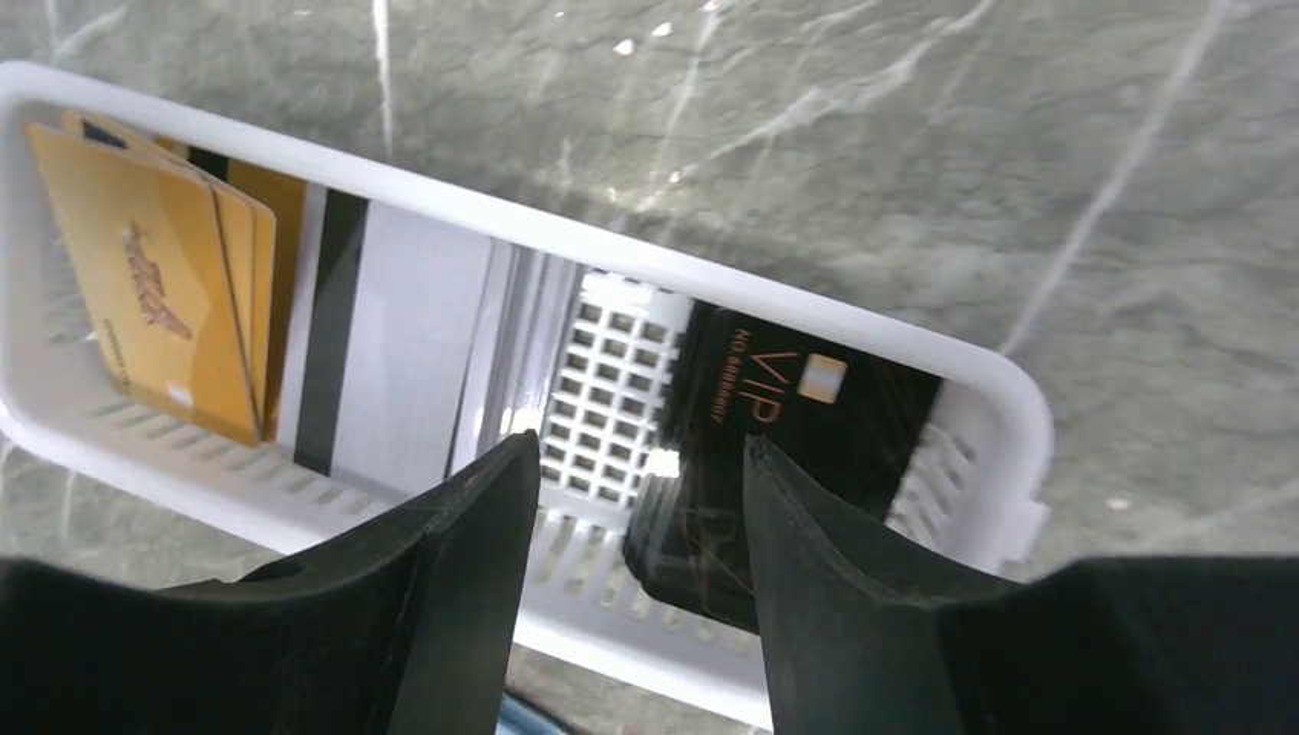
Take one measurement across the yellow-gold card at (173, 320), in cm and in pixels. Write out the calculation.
True span ≈ 8.6 cm
Opposite edges: (113, 146), (211, 429)
Apparent span = √((211 − 113)² + (429 − 146)²) = 299 px
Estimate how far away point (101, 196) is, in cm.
16.8
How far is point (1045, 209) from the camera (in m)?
0.165
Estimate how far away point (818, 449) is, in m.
0.168
